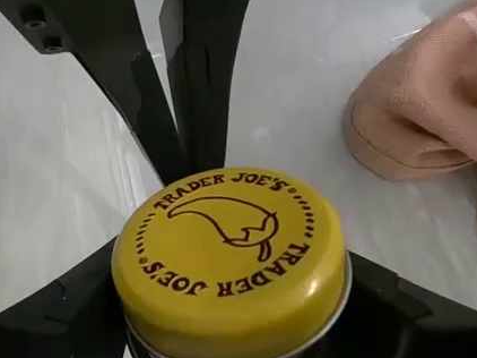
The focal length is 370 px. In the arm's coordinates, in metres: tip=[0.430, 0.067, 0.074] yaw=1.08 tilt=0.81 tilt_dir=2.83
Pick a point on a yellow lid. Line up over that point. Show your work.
Yellow lid: at (228, 258)
Where the gripper would land: (221, 247)
Offset right in the image ~ 0.004 m
Offset up in the image ~ -0.012 m
Image right, in the arm's axes = (cos(yaw), sin(yaw)) = (cos(1.08), sin(1.08)) = (0.471, 0.882)
Image up, in the arm's axes = (-sin(yaw), cos(yaw)) = (-0.882, 0.471)
Move = offset right * image right + offset up * image up = 0.004 * (0.471, 0.882) + (-0.012) * (-0.882, 0.471) = (0.012, -0.002) m
Target = tip + move = (0.430, 0.067) + (0.012, -0.002) = (0.442, 0.065) m
Length of the move = sqrt(0.012**2 + (-0.002)**2) = 0.012 m
Already lined up (within 0.02 m)? 0.012 < 0.02, so yes
